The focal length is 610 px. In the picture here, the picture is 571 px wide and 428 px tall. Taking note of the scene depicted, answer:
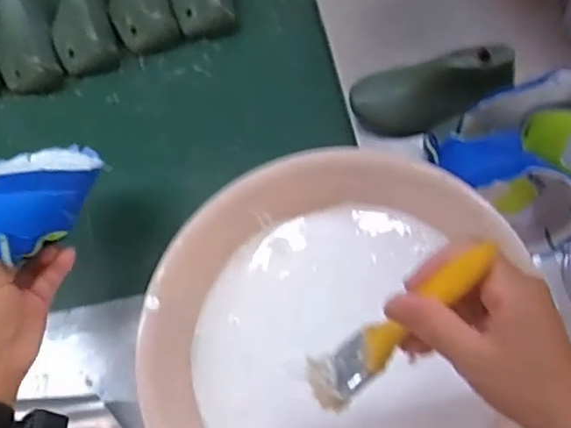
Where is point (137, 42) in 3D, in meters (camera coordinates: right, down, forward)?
(-0.161, -0.187, 0.735)

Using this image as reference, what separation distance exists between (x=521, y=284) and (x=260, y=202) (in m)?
0.249

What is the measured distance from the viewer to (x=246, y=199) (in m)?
0.511

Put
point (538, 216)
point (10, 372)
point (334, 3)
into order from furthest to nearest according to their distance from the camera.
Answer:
point (334, 3) → point (538, 216) → point (10, 372)

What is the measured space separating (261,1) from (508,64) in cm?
30.3

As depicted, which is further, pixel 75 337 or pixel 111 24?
pixel 111 24

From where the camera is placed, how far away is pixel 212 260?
1.707 feet

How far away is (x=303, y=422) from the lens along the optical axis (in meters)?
0.490

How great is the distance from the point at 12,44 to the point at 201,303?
399mm

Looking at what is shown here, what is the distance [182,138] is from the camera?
2.290 ft

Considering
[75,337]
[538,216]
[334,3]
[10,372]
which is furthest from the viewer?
[334,3]

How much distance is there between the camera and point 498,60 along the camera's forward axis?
569mm

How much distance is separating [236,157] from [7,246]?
249mm

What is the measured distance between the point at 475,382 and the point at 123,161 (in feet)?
1.659

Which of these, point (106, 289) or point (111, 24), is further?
point (111, 24)

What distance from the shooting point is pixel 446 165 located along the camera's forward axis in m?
0.518

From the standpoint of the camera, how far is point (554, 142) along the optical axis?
543mm

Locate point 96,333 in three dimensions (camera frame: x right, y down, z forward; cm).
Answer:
(-18.6, 12.0, 62.4)

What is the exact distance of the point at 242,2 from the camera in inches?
29.34

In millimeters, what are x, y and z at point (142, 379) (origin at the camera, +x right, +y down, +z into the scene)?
(-108, 127, 472)

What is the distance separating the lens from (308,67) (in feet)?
2.362

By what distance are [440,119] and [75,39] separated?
410 millimetres
